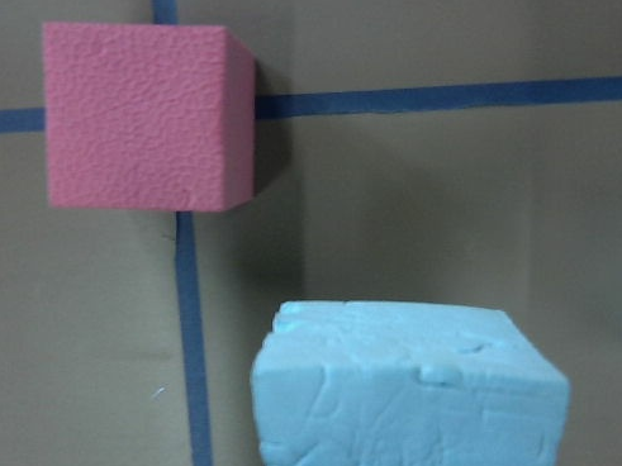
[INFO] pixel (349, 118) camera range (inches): 10.0
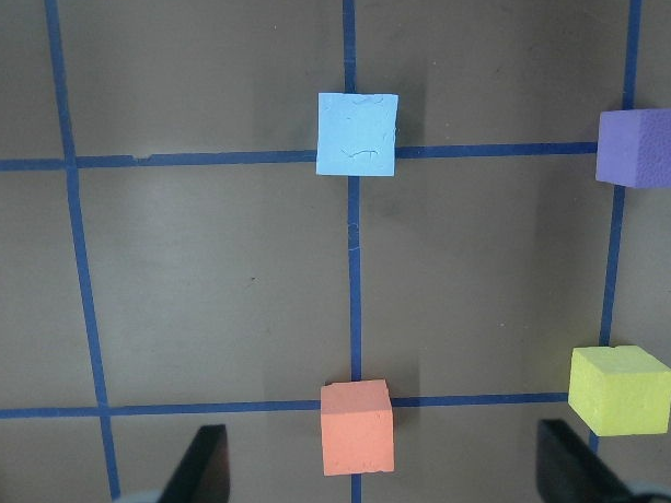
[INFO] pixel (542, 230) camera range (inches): 18.0
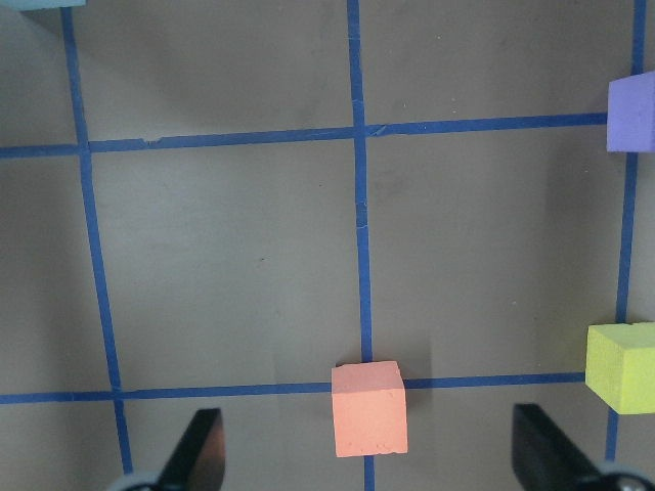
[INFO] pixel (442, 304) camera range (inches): 17.4
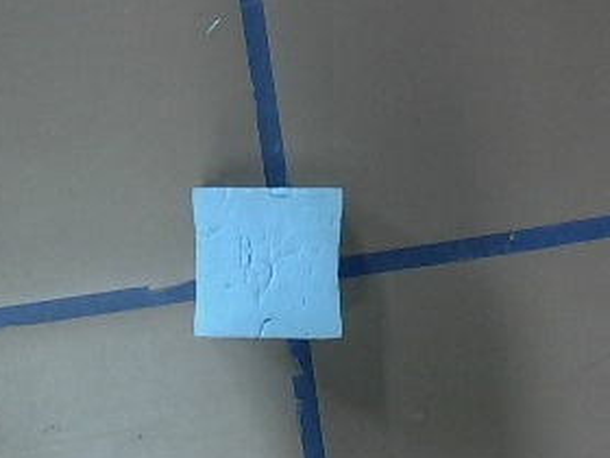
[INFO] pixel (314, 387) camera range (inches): 18.2
